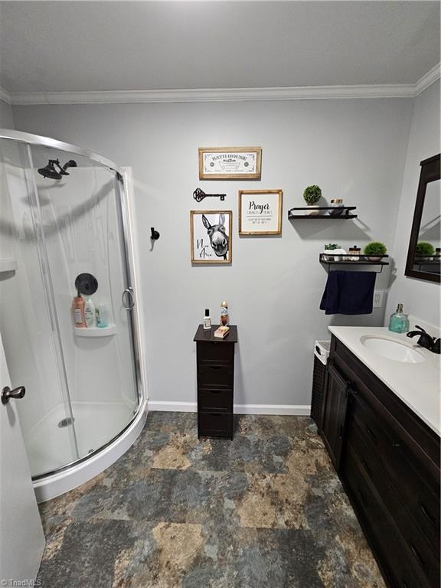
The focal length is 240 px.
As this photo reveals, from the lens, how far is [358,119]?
165cm

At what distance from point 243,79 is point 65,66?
1.09 metres

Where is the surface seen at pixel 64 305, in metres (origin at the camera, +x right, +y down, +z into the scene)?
(-1.21, 0.09, 1.83)

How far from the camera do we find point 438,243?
1.43 meters

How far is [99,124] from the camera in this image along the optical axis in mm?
1735

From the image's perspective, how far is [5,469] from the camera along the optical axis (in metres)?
0.93

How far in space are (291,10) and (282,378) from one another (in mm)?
2270

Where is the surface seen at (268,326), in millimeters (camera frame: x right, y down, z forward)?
(403, 274, 1979)

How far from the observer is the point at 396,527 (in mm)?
970

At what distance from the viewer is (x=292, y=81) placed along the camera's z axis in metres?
1.54

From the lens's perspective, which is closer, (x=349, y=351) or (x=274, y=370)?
(x=349, y=351)

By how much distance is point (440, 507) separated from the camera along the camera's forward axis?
29.9 inches

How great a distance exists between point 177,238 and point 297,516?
6.42 feet

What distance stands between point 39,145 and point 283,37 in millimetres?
1441

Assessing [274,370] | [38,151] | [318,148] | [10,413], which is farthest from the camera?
[274,370]

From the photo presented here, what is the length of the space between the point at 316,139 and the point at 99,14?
1.40 m

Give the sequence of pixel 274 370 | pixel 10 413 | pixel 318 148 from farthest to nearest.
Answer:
pixel 274 370, pixel 318 148, pixel 10 413

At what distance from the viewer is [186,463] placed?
1662 millimetres

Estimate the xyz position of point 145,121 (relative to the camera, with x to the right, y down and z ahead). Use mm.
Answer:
(-552, -1263, 1720)

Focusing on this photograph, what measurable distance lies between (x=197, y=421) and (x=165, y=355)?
0.63 m

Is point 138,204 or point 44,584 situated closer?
point 44,584

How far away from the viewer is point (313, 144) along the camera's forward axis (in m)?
1.69

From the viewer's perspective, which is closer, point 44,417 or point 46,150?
point 46,150
